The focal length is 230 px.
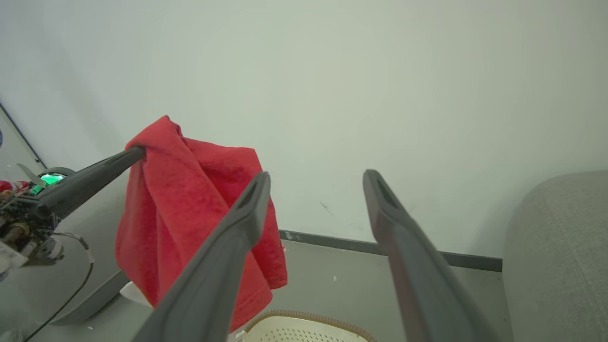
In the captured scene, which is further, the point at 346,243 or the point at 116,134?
the point at 116,134

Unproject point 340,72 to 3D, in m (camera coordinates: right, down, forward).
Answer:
(0.072, -0.193, 0.469)

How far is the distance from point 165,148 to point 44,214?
10.1 centimetres

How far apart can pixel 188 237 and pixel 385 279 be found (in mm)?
599

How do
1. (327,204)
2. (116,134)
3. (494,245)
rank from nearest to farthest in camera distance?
(494,245) → (327,204) → (116,134)

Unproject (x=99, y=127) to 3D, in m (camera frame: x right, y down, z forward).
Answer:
(-1.006, -0.206, 1.120)

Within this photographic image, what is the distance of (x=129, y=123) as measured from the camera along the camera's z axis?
3.137 ft

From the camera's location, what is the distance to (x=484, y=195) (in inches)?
18.54

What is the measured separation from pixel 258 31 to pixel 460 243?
2.212 feet

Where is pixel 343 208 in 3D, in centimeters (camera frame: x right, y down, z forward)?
(11.1, 11.1, 67.4)

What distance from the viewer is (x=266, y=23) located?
479 millimetres

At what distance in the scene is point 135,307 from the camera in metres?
0.761

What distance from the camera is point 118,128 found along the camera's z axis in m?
1.033

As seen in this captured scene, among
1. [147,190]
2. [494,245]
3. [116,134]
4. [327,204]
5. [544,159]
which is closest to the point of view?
[147,190]

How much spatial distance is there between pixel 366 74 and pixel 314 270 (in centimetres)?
57.7

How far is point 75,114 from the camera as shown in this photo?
1.162 m

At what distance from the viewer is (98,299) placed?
75.5cm

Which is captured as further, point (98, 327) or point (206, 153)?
point (98, 327)

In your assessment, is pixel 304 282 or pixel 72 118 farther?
pixel 72 118

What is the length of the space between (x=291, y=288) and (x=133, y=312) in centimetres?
55.9

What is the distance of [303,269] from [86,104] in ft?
4.007

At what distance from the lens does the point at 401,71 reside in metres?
0.418

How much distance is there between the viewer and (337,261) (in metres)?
0.736
